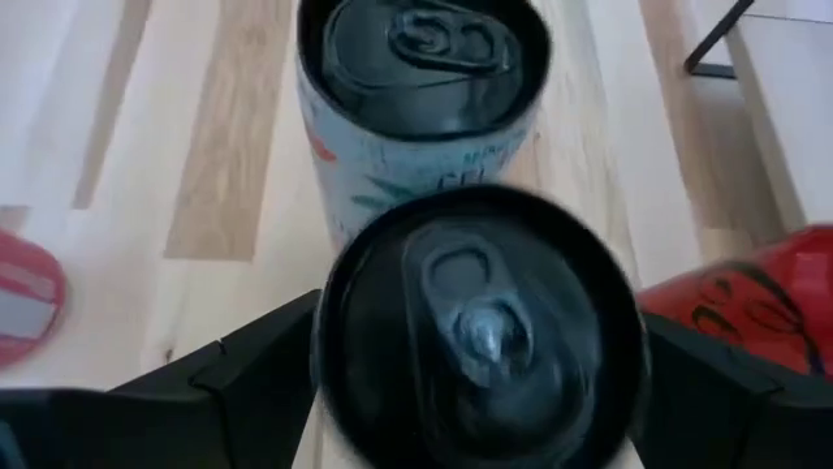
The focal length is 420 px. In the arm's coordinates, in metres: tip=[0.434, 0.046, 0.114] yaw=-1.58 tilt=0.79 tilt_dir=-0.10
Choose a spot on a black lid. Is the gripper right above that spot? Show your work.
Black lid: pixel (423, 73)
Going straight down, the gripper lands at: (462, 308)
Gap right in the picture ≈ -0.013 m
Gap up in the picture ≈ 0.038 m
Picture right, in the arm's axes = (cos(yaw), sin(yaw)) = (cos(-1.58), sin(-1.58)) = (-0.009, -1.000)
Picture up, in the arm's axes = (-sin(yaw), cos(yaw)) = (1.000, -0.009)
Move = gap right × picture right + gap up × picture up = -0.013 × (-0.009, -1.000) + 0.038 × (1.000, -0.009) = (0.038, 0.013) m
Goal = tip + move = (0.434, 0.046) + (0.038, 0.013) = (0.472, 0.059) m
Length of the move = √(0.038² + 0.013²) = 0.040 m
Lined up (within 0.02 m)? 0.040 ≥ 0.02, so no
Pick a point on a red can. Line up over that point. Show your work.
Red can: pixel (756, 300)
Going straight down, the gripper lands at: (462, 308)
Gap right in the picture ≈ 0.105 m
Gap up in the picture ≈ 0.011 m
Picture right, in the arm's axes = (cos(yaw), sin(yaw)) = (cos(-1.58), sin(-1.58)) = (-0.009, -1.000)
Picture up, in the arm's axes = (-sin(yaw), cos(yaw)) = (1.000, -0.009)
Move = gap right × picture right + gap up × picture up = 0.105 × (-0.009, -1.000) + 0.011 × (1.000, -0.009) = (0.010, -0.105) m
Goal = tip + move = (0.434, 0.046) + (0.010, -0.105) = (0.444, -0.059) m
Length of the move = √(0.010² + (-0.105)²) = 0.105 m
Lined up to begin with (within 0.02 m)? 0.105 ≥ 0.02, so no
